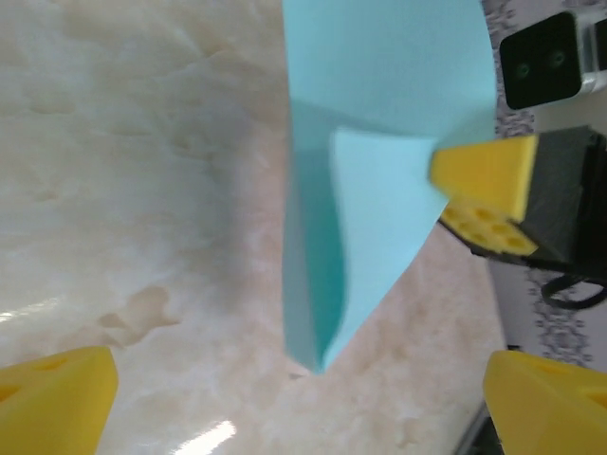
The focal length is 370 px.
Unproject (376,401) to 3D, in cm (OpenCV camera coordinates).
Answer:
(7.3, 15.9, 34.5)

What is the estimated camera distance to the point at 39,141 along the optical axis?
181 millimetres

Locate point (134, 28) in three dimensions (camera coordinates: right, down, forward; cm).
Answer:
(-10.0, -12.4, 22.6)

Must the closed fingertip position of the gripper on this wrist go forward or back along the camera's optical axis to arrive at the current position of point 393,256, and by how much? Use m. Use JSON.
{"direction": "forward", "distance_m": 0.040}

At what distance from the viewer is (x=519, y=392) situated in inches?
3.17

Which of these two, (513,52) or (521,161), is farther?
(513,52)

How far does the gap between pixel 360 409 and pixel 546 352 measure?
51.3 cm

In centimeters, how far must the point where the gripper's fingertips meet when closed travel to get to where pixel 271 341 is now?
18.1

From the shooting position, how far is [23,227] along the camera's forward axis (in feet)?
0.56

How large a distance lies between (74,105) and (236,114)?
111 mm

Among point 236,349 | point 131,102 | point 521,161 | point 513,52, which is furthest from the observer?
point 236,349

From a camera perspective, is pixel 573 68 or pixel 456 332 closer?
pixel 573 68

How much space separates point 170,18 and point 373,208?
0.21 metres

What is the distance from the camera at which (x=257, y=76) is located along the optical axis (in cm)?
29.9

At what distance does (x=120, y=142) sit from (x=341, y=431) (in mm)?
273

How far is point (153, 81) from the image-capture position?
0.23 m

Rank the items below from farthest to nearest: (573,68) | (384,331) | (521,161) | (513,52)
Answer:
(384,331) → (513,52) → (573,68) → (521,161)

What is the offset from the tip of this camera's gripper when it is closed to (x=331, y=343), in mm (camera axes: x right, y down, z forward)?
(11, 4, 33)

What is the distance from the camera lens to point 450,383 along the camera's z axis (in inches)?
18.25

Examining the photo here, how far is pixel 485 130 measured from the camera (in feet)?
0.49

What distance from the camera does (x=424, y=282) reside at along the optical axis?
17.83 inches

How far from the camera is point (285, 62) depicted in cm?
32.5

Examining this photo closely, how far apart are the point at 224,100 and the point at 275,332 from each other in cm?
17.3

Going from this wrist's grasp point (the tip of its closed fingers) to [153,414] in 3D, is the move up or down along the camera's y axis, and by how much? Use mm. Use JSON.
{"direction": "down", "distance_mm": 66}

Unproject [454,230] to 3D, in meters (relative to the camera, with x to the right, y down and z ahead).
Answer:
(0.080, 0.000, 0.190)

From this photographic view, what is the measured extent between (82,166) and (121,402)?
124 mm

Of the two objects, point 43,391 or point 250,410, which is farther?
point 250,410
